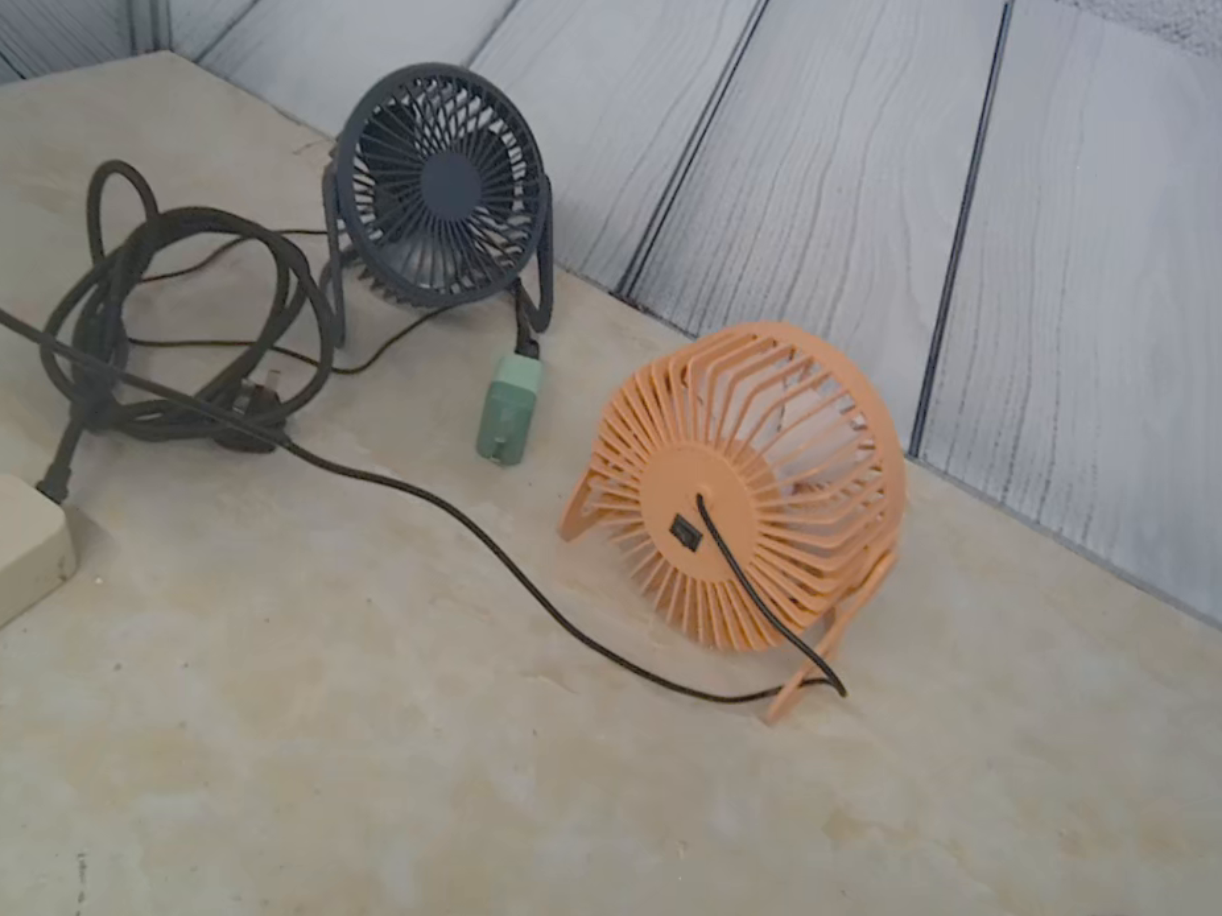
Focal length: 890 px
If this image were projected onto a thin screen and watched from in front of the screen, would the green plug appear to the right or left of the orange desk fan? left
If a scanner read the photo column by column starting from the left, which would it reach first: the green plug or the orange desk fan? the green plug
